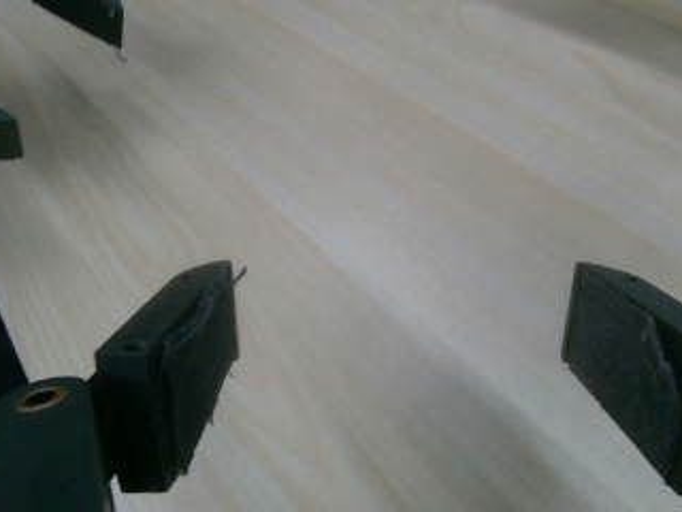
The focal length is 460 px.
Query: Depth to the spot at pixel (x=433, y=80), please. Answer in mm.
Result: 209 millimetres
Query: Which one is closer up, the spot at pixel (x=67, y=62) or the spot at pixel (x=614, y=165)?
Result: The spot at pixel (x=614, y=165)
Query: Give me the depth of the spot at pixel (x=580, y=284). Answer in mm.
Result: 91 millimetres
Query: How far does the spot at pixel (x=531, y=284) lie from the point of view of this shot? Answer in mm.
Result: 150 millimetres
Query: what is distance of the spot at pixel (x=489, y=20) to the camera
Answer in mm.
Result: 224 millimetres
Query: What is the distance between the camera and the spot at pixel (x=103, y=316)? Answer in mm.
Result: 176 millimetres
